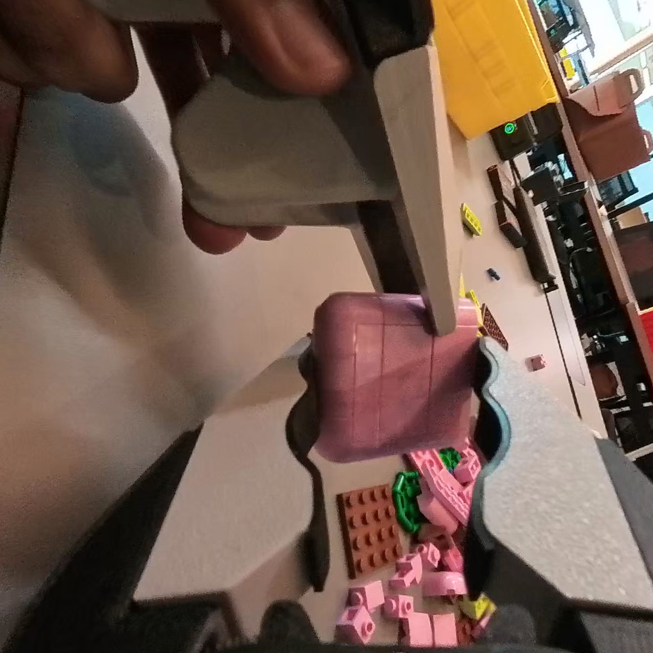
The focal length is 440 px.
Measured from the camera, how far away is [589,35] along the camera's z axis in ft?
7.738

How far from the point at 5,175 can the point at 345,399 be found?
0.343 feet

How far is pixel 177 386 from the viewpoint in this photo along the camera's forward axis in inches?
5.57

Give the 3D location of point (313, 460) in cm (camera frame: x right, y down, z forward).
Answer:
(-0.3, 5.3, 16.8)

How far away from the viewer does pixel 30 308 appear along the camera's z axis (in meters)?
0.123

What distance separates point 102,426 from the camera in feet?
0.401

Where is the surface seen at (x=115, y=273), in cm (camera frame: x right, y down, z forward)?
(-5.9, -1.3, 14.3)

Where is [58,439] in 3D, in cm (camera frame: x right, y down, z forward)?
(-6.2, 2.8, 11.4)

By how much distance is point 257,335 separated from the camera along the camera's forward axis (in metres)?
0.173

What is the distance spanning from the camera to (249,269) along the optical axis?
18.3 cm

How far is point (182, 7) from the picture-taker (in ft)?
0.372

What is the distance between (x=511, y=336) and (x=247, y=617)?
0.401 metres

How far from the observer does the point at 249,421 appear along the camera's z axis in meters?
0.097

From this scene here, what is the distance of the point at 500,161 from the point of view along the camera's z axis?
0.653 metres
